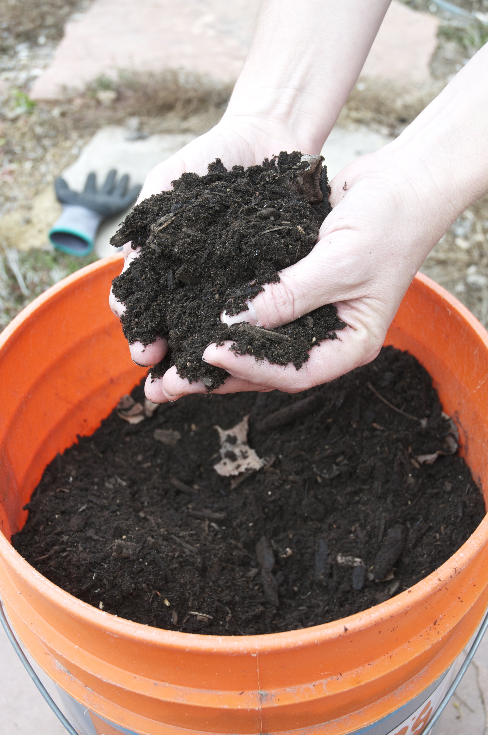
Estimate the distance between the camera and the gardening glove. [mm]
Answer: 943
